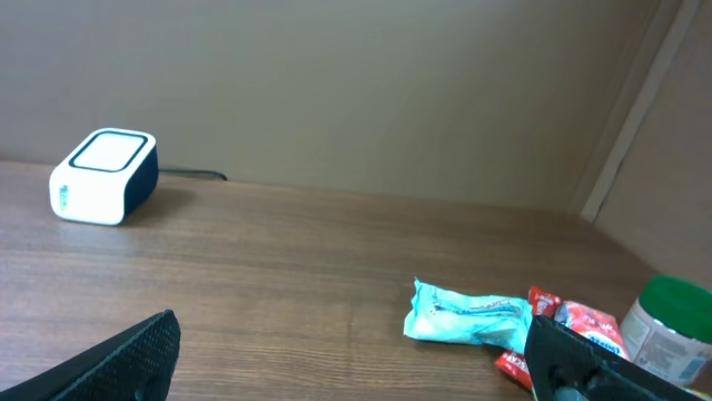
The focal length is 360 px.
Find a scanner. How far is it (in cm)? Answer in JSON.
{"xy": [104, 176], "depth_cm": 43.3}
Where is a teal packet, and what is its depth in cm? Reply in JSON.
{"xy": [473, 315], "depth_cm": 34.3}
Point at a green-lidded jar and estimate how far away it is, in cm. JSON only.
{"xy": [668, 326], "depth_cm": 32.7}
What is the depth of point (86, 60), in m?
0.519
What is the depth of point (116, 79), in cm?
53.4
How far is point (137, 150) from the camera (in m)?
0.477
